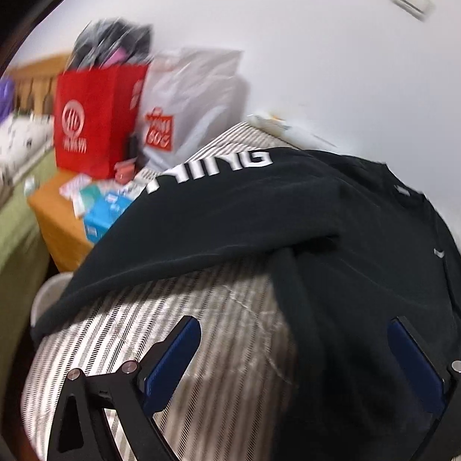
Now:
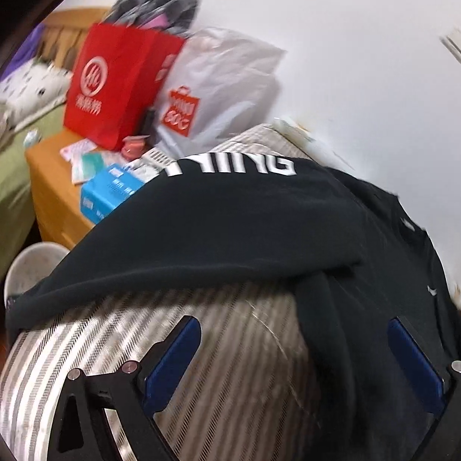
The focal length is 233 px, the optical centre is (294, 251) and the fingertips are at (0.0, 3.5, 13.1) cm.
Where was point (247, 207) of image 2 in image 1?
[221, 203]
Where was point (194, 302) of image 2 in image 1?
[176, 292]
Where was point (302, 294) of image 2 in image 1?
[276, 272]
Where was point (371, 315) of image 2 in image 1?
[362, 286]
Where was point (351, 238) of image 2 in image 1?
[324, 213]
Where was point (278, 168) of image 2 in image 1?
[253, 161]
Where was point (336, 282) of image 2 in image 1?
[314, 256]
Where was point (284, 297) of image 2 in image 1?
[261, 276]
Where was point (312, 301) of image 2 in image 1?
[285, 277]
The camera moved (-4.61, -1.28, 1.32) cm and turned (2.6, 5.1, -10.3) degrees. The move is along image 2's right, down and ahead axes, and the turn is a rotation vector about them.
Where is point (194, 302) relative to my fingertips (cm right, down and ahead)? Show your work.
Match in image 1: (176, 292)
Lens distortion: too large to triangulate
Depth by eye ≈ 14.1 cm
Right of the camera ≈ -6.6 cm
Down from the camera ≈ 3.3 cm
From the fingertips = (right, down, depth) - fingertips = (-6.6, 3.3, 14.1) - (0.0, 3.5, 13.1) = (-6.6, -0.2, 1.0) cm
Between the fingers? no
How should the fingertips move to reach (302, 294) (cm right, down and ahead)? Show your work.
Match in image 1: (276, 272)
Lens distortion: small
Corrected for the turn = (276, 272) rotated by (-2.6, -5.1, 10.3) degrees = (250, 277)
Shift in x = 250 - 302 = -52 px
Pixels from centre = 250 - 294 = -44 px
Depth = (focal length · move right - pixels from centre · move ahead) / shift = (233 · (-4.61) - (-44) · 1.32) / (-52) = (-1074.13 - (-58.08)) / (-52) = -1016.05 / (-52) = 19.5 cm
Right of the camera = (x - centre x) · depth / focal length = (302 - 294) · 19.5 / 233 = 0.7 cm
Down from the camera = (y - centre y) · depth / focal length = (294 - 251) · 19.5 / 233 = 3.6 cm
From the fingertips = (right, down, depth) - fingertips = (0.7, 3.6, 19.5) - (0.0, 3.5, 13.1) = (0.7, 0.1, 6.4) cm
Between the fingers? no
